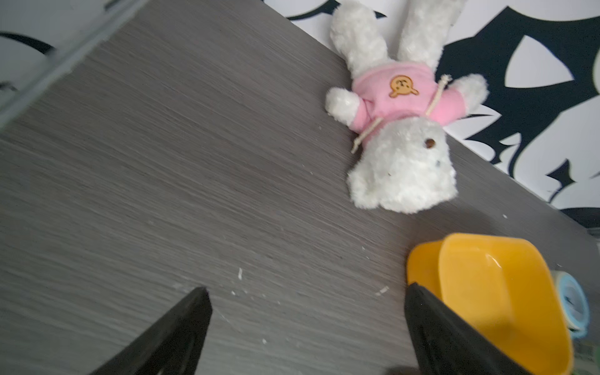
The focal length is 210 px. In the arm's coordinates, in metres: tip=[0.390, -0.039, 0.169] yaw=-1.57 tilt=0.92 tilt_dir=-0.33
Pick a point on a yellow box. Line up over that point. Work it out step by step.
Yellow box: at (488, 276)
Spot straight below the gripper: (248, 283)
Gap right in the picture: about 0.392 m
Gap up in the picture: about 0.004 m
Picture right, in the arm's axes = (cos(yaw), sin(yaw)) = (cos(-1.57), sin(-1.57)) = (0.001, -1.000)
Picture up, in the arm's axes = (-sin(yaw), cos(yaw)) = (1.000, 0.001)
Move = gap right * picture right + gap up * picture up = 0.392 * (0.001, -1.000) + 0.004 * (1.000, 0.001) = (0.004, -0.392) m
New position = tip + move = (0.390, -0.039) + (0.004, -0.392) = (0.394, -0.431) m
Distance to move = sqrt(0.004^2 + (-0.392)^2) = 0.392 m
Lined up before moving (within 0.02 m)? 0.392 >= 0.02, so no
